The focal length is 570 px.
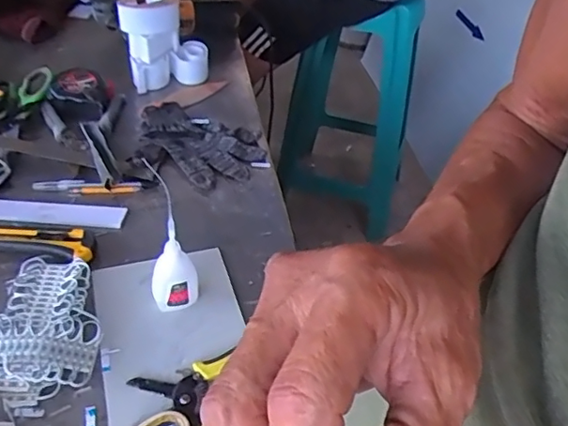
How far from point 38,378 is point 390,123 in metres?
1.300

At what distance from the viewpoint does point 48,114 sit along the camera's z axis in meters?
0.786

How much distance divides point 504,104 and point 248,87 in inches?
23.98

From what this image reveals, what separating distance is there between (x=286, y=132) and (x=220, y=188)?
3.719 feet

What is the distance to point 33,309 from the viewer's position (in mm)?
534

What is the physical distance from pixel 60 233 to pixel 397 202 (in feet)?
4.738

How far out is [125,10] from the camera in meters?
0.834

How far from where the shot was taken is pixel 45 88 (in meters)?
0.795

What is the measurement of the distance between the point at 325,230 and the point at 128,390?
120.7 cm

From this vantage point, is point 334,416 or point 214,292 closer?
point 334,416

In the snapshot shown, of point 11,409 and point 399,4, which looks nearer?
point 11,409

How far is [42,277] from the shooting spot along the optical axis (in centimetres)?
56.9

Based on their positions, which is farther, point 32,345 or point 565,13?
point 32,345

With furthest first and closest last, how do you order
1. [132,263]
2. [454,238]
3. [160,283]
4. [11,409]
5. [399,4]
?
1. [399,4]
2. [132,263]
3. [160,283]
4. [11,409]
5. [454,238]

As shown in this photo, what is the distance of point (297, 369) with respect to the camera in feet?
0.516

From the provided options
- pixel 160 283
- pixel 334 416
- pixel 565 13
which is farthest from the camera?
pixel 160 283

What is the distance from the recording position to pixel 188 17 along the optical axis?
39.54 inches

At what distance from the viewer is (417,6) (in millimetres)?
1489

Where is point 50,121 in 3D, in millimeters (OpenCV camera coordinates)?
(-323, -127, 776)

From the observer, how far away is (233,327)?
1.861 ft

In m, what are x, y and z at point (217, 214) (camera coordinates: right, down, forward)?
(-0.081, 0.002, 0.686)

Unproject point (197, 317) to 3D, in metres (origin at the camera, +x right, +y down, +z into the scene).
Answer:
(-0.087, 0.105, 0.571)

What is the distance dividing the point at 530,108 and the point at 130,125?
22.85 inches
